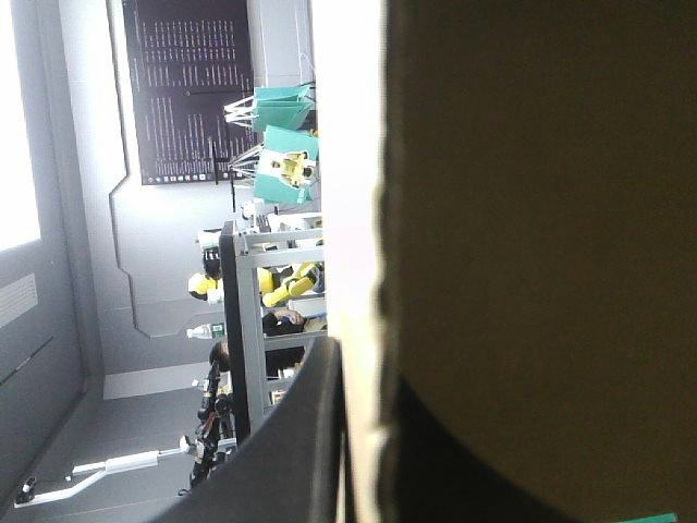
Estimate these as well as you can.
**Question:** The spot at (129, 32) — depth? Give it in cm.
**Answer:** 531.0 cm

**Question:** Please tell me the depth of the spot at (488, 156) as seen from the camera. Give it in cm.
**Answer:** 9.3 cm

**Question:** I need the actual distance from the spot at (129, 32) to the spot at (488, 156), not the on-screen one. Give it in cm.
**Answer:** 596.6 cm

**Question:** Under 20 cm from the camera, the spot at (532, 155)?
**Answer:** Yes

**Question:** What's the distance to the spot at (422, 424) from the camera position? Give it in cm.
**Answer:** 8.1 cm

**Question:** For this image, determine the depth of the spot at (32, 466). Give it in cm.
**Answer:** 460.5 cm

